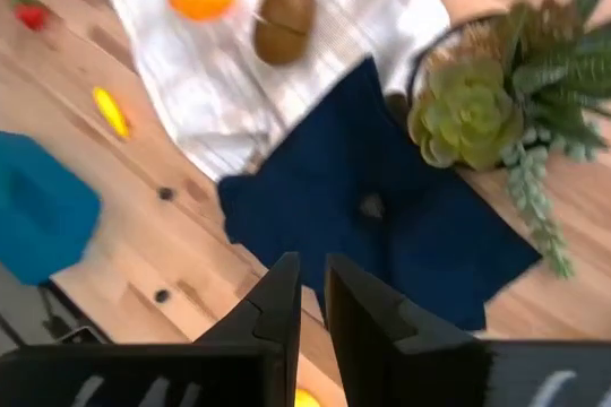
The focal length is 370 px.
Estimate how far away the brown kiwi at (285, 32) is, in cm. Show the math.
Real size ≈ 4.6 cm
Endpoints: (255, 32), (310, 32)
Size in the image = 310 - 255 = 55 px
Distance = focal length × real size / size in the image = 370 × 4.6 / 55 = 30.9 cm
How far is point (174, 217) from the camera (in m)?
0.418
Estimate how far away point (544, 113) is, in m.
0.213
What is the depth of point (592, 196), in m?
0.270
